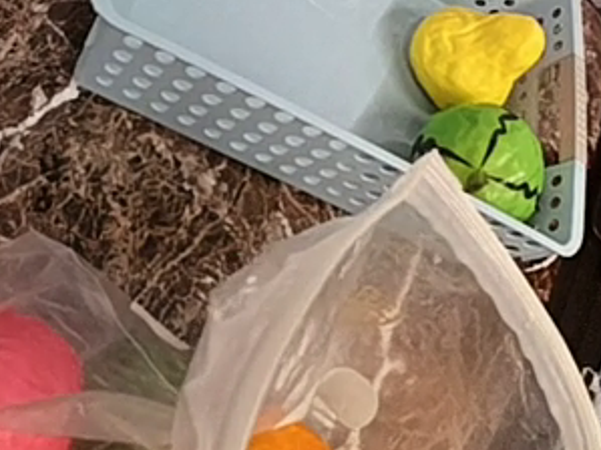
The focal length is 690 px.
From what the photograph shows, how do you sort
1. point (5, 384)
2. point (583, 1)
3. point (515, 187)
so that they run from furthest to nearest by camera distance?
point (583, 1) > point (515, 187) > point (5, 384)

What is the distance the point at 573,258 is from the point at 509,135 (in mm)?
180

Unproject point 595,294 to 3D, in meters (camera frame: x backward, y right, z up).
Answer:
(-0.507, 0.231, -0.057)

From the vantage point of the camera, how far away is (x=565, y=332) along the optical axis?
0.477 meters

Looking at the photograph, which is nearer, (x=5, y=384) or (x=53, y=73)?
(x=5, y=384)

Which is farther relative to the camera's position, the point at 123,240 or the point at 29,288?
the point at 123,240

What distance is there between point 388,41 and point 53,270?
26.7 cm

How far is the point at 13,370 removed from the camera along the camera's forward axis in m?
0.226

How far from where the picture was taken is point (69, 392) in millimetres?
243

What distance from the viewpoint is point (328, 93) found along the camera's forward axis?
16.08 inches

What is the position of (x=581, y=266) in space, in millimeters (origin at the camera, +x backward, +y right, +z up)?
(-504, 217, -34)

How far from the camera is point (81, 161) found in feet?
1.054

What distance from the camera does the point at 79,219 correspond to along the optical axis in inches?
12.39

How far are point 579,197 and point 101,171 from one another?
0.879 ft

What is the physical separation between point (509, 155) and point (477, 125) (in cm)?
2.4

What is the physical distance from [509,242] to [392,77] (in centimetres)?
13.7

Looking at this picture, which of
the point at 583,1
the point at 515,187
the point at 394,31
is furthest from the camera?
the point at 583,1

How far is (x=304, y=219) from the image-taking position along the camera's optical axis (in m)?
0.382

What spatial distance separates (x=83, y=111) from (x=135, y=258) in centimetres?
7.8

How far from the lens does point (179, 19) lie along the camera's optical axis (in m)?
0.366

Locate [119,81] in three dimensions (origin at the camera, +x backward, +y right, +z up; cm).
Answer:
(-30.9, -8.4, 6.7)

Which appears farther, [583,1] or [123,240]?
[583,1]

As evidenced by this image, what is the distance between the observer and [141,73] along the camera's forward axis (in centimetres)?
29.6
